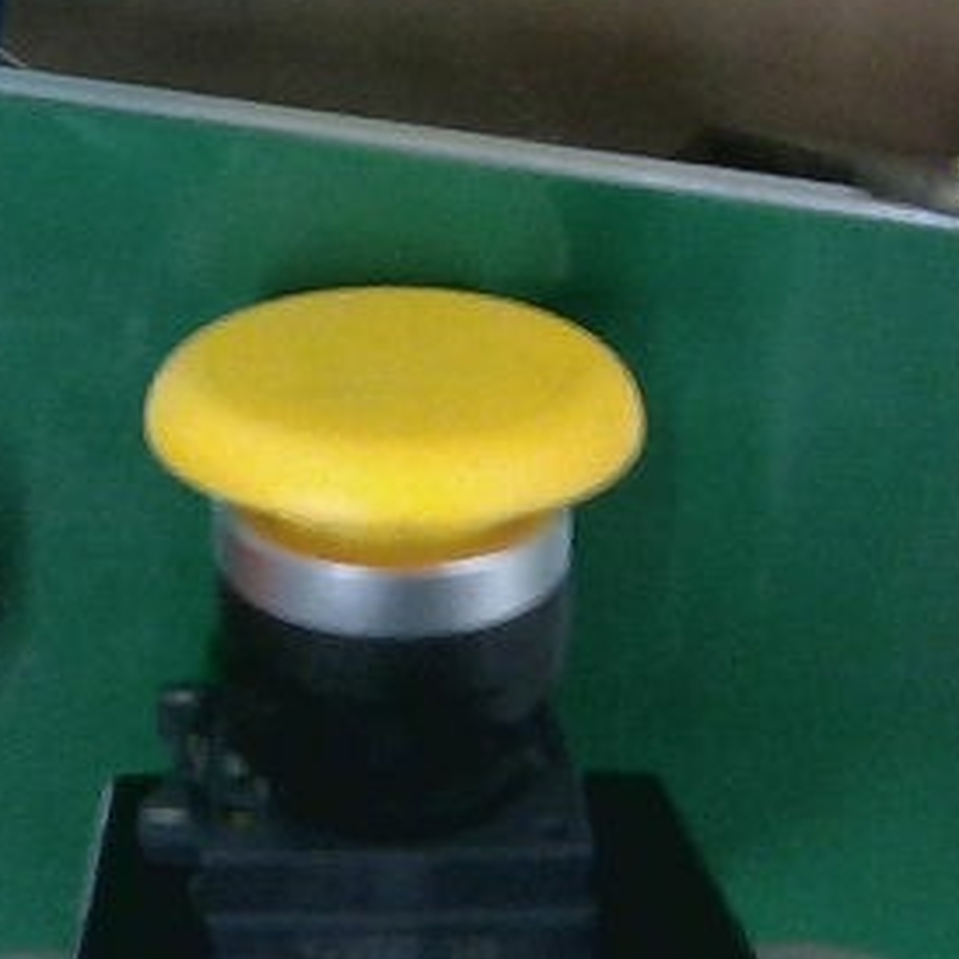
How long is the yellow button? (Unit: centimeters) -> 4.0 cm
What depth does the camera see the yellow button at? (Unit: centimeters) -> 12.5 cm
